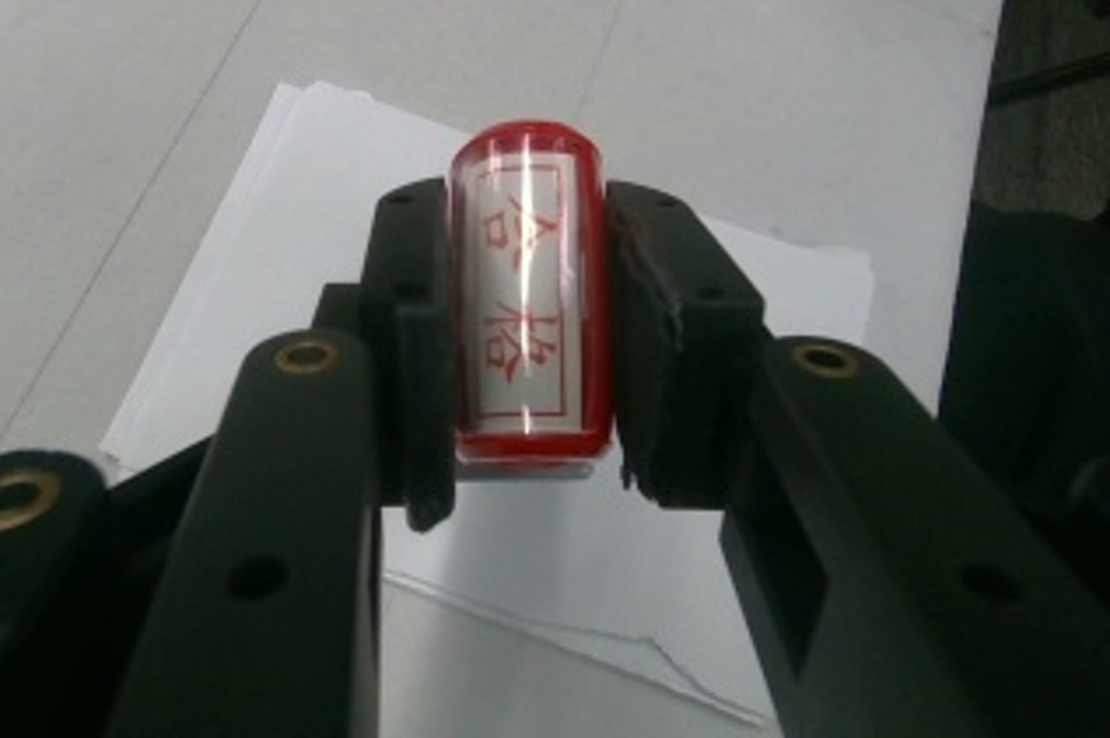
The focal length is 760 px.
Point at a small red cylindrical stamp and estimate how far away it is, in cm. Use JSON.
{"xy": [526, 169], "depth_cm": 10.5}
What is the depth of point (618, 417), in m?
0.102
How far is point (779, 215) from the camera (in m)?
0.198
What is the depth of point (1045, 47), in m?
1.091
